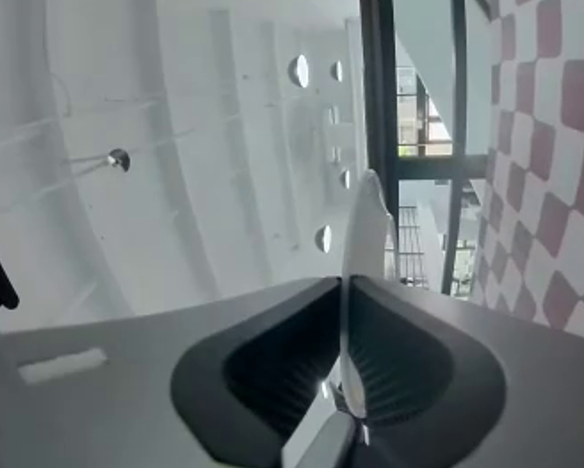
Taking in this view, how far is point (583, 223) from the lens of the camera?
0.221 m

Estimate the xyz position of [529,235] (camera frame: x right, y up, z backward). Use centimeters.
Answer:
(40.0, -3.0, -36.5)

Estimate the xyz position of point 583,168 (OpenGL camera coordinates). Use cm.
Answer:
(34.4, 5.3, -20.5)

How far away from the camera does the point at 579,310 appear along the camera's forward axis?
0.236 metres

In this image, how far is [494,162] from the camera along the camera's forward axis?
1.611 feet

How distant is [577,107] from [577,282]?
22.6cm

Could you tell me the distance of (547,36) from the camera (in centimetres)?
20.1

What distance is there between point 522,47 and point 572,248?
1.119 ft

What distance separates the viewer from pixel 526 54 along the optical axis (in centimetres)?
26.8

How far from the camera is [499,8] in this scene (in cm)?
30.2

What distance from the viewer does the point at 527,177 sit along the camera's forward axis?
0.350m

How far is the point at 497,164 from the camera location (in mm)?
472

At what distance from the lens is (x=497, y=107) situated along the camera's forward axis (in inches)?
16.66

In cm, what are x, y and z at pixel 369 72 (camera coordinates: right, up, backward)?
(18.8, 40.6, -57.9)

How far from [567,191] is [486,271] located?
400mm
